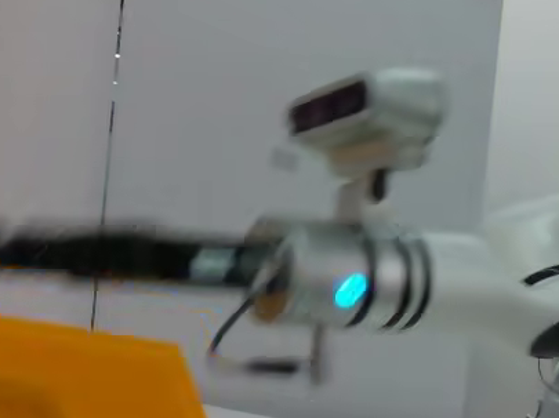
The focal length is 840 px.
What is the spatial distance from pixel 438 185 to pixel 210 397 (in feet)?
1.053

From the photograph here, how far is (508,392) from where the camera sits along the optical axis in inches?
83.63

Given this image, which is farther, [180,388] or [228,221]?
[228,221]

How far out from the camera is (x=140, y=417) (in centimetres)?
54.6

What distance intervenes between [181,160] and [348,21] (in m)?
0.224

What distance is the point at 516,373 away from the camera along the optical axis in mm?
2118

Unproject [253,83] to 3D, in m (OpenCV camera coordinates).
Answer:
(-0.027, -0.130, 0.870)

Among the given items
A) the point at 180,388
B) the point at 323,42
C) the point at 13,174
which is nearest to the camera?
the point at 180,388

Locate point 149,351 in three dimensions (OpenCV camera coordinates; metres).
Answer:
(-0.084, 0.093, 0.545)

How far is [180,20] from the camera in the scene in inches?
34.82

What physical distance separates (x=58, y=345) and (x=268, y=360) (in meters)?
0.329

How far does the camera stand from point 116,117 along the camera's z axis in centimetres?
89.6

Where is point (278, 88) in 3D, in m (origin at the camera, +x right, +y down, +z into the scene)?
(-0.001, -0.124, 0.865)

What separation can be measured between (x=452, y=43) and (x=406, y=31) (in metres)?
0.046

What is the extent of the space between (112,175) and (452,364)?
40.0 centimetres

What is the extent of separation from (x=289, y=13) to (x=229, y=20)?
63 millimetres

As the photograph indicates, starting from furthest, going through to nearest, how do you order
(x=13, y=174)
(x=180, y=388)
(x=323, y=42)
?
(x=323, y=42) → (x=13, y=174) → (x=180, y=388)

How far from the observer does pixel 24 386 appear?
0.423 metres

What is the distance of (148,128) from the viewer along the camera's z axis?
889 millimetres

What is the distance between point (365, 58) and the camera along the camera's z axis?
849 millimetres

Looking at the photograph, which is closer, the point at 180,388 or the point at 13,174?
the point at 180,388

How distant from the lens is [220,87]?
0.876 metres

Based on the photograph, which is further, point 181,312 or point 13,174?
point 181,312
